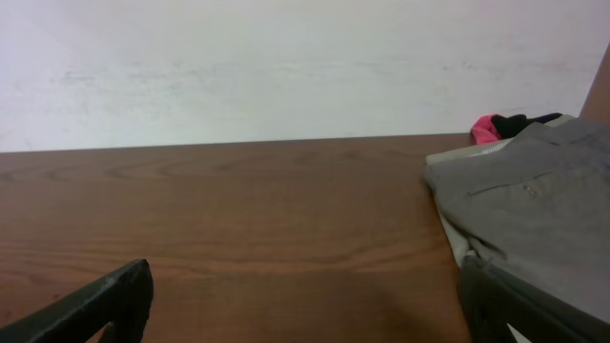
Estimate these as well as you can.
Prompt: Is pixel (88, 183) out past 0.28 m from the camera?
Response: Yes

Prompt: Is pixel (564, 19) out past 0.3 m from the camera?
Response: Yes

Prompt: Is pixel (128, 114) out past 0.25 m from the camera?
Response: Yes

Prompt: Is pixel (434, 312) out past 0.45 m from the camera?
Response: No

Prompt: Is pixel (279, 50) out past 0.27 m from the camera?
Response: Yes

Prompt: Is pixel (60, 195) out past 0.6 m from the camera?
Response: No

